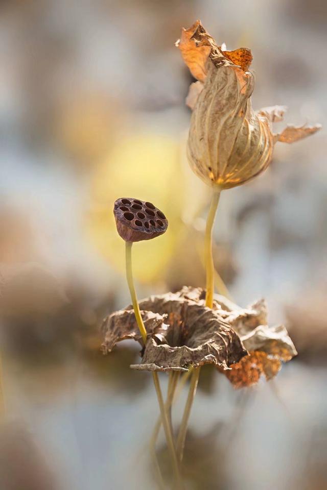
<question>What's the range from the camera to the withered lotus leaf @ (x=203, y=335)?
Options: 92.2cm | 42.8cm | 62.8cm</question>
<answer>92.2cm</answer>
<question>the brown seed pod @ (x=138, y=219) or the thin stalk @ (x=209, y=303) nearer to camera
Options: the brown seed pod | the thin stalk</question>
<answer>the brown seed pod</answer>
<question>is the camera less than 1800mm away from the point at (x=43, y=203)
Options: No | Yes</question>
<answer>Yes</answer>
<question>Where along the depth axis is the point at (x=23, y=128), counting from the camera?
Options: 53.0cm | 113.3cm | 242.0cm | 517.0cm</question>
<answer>113.3cm</answer>
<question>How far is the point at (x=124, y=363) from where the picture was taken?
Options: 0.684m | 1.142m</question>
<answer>1.142m</answer>
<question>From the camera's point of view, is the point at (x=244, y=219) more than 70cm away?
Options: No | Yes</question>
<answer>Yes</answer>
